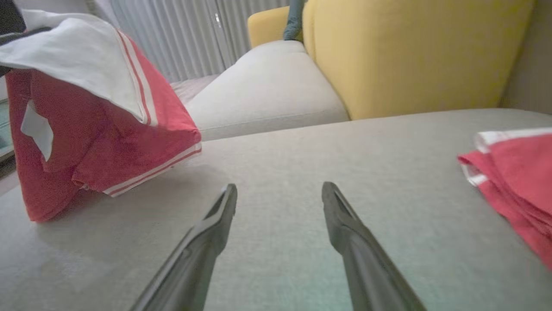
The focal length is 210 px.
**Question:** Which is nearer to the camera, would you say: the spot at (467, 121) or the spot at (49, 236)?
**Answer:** the spot at (49, 236)

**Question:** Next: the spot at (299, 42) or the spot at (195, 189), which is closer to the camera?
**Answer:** the spot at (195, 189)

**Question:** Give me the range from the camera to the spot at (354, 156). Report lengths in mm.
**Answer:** 264 mm

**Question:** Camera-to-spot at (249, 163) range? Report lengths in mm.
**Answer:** 290 mm

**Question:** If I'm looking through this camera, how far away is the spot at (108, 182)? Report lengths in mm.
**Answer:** 239 mm

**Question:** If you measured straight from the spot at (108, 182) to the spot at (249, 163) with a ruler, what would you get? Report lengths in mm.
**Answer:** 166 mm

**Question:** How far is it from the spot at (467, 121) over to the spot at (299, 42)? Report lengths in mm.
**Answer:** 2178 mm

